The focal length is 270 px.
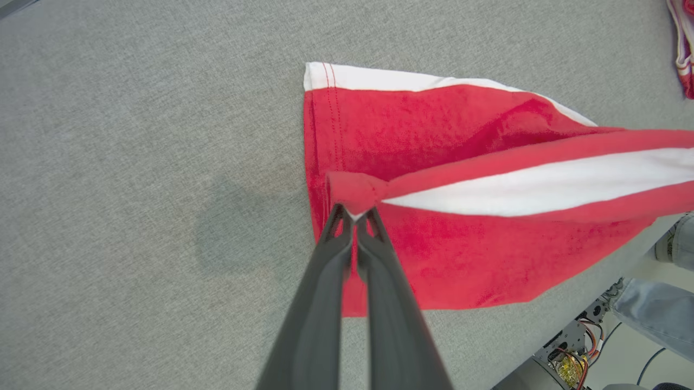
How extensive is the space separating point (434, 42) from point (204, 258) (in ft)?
0.763

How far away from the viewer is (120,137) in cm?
16.6

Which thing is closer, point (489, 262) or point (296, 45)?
point (296, 45)

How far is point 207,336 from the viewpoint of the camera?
18.5cm

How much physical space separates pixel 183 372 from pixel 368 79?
0.252 m

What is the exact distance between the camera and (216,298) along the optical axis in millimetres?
184

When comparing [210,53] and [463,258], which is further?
[463,258]

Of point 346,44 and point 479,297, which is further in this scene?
point 479,297

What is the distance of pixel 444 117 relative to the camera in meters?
0.205

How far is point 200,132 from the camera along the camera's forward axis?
0.174 metres

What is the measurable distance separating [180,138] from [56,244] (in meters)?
0.105

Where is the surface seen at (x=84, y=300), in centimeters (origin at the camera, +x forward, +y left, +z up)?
(16.7, 17.4, -7.6)

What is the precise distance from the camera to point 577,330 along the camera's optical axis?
565 mm

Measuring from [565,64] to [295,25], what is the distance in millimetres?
239

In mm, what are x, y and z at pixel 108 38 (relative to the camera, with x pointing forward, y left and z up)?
(164, 155, 97)

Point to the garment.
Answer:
[461, 216]

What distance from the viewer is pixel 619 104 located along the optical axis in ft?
0.829

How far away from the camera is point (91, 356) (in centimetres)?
17.1
